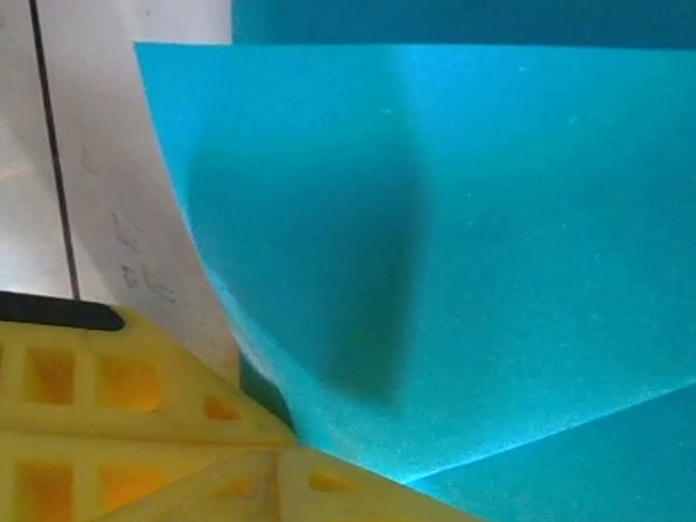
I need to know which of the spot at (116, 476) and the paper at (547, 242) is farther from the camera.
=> The spot at (116, 476), it's more distant.
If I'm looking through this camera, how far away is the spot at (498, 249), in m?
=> Depth: 0.077 meters.
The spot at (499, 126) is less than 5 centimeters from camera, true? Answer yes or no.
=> No
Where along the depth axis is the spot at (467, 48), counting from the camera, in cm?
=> Its depth is about 7.2 centimeters.
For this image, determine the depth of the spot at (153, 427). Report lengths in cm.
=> I'd say 10.3 centimeters.
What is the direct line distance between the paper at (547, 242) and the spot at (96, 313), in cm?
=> The distance is about 7.6 centimeters.
